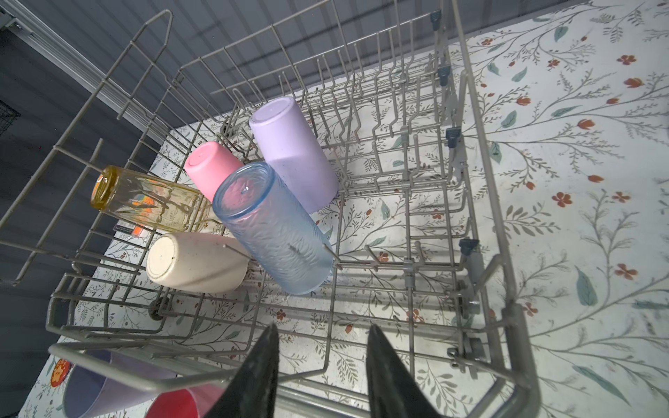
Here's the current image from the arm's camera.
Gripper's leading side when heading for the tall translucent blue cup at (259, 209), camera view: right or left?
left

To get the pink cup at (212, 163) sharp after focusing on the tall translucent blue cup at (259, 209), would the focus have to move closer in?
no

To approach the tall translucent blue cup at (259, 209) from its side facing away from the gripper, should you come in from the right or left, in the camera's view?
left

